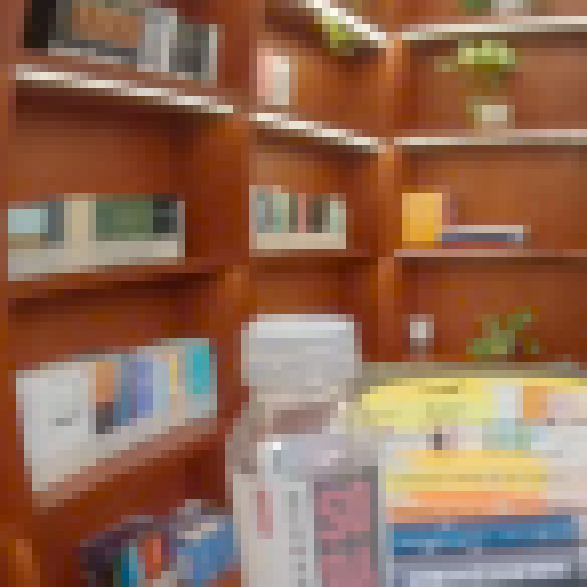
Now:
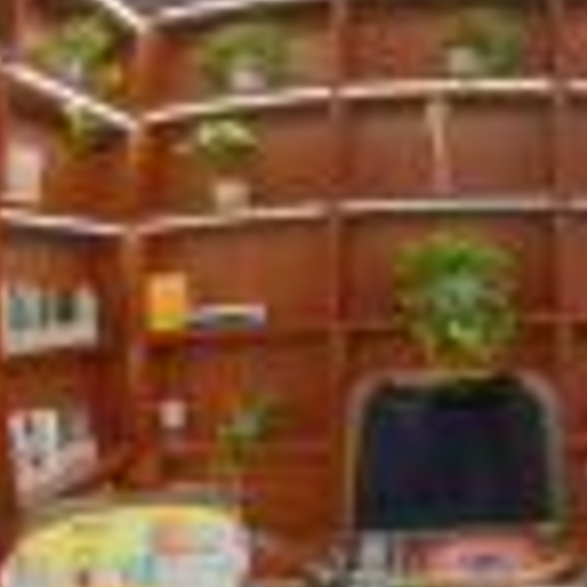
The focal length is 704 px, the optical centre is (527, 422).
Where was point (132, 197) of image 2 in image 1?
[387, 111]
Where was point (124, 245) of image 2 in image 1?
[378, 157]
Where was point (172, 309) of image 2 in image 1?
[427, 224]
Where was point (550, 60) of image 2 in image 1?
out of view
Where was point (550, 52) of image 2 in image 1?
out of view
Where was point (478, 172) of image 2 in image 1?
out of view
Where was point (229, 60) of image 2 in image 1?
out of view
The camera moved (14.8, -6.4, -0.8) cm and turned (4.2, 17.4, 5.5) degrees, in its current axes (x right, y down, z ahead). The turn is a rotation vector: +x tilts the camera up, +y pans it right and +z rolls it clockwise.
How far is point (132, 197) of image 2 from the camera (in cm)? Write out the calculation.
In image 1: (387, 111)
Lens distortion: too large to triangulate
Depth ~ 228.4 cm
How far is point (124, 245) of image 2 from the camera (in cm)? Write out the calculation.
In image 1: (378, 157)
Lens distortion: too large to triangulate
Depth ~ 233.7 cm
